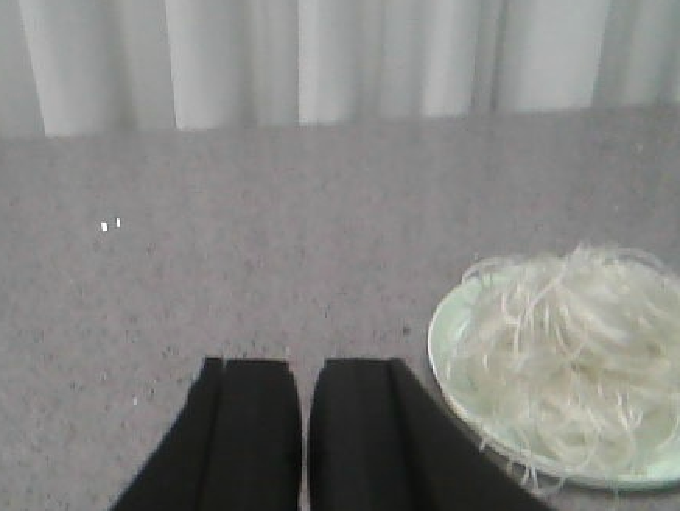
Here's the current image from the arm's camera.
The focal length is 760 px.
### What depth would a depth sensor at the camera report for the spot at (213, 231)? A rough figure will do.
about 61 centimeters

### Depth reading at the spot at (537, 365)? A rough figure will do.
about 41 centimeters

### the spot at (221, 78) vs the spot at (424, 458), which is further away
the spot at (221, 78)

